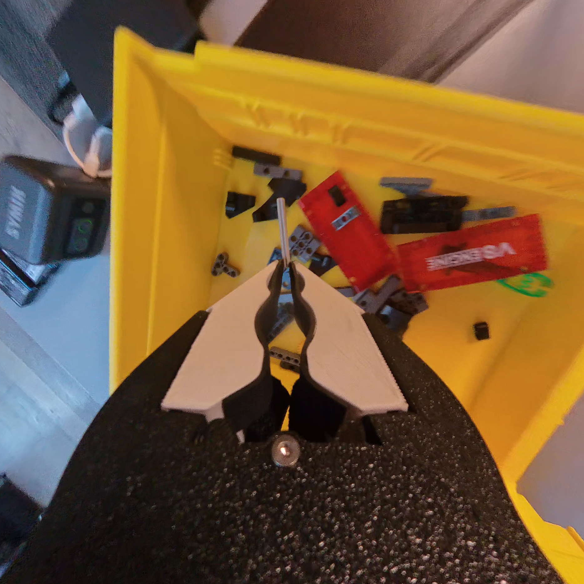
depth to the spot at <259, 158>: 0.193 m
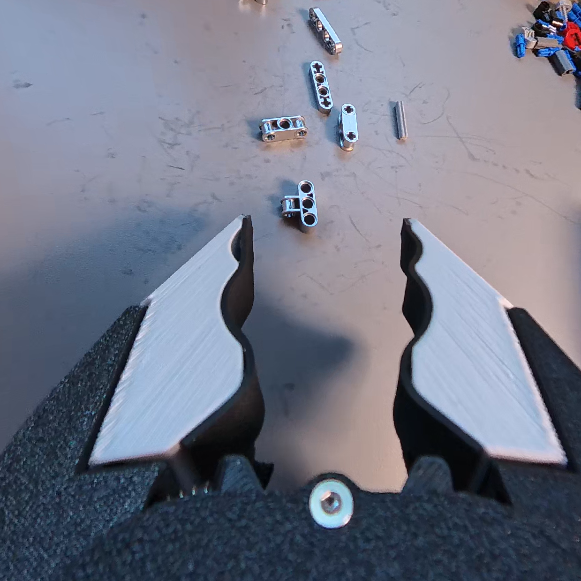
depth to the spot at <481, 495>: 0.065 m
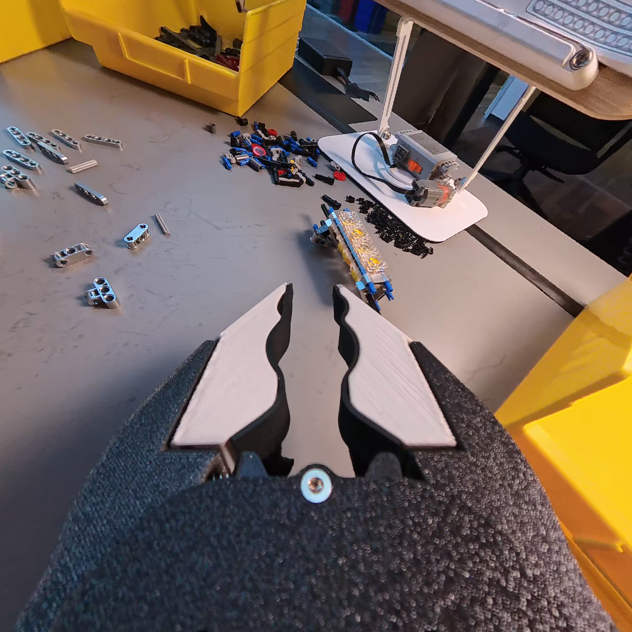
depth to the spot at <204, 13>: 0.471 m
